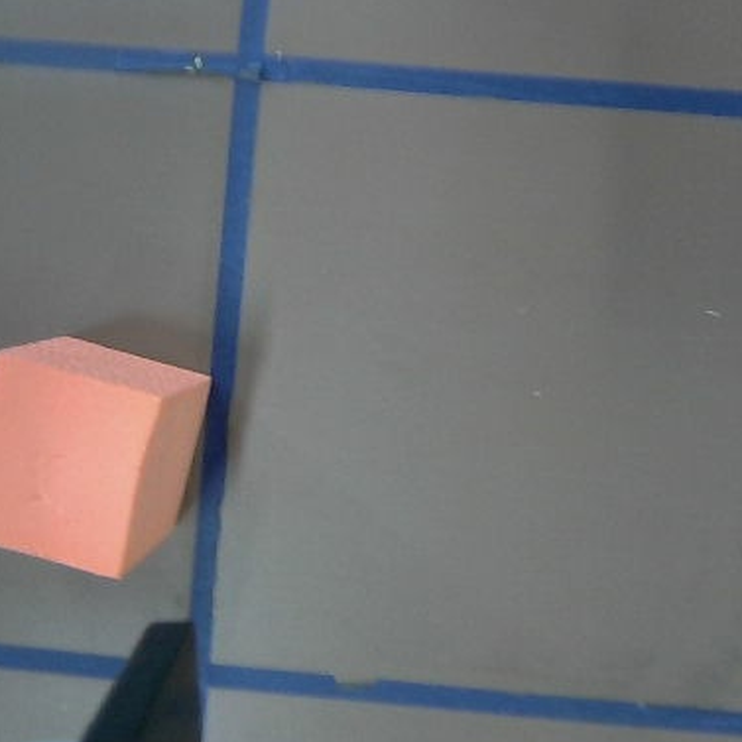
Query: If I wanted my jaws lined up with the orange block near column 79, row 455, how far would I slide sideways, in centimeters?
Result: left 11.6 centimeters
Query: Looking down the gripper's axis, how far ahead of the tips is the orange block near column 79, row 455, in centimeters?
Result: 13.2 centimeters
